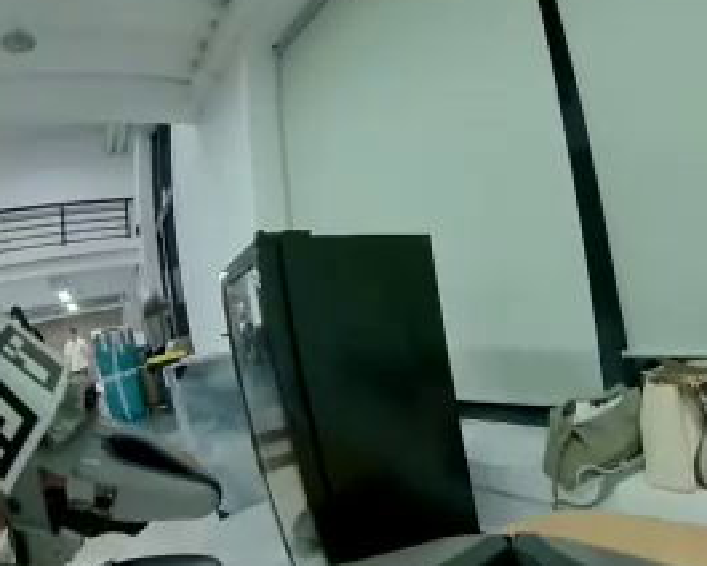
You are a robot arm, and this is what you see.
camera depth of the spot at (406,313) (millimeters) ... 872
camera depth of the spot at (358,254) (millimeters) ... 837
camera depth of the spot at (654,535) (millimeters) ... 425
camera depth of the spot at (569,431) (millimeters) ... 823
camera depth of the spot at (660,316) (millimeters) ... 815
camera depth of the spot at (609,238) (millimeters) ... 931
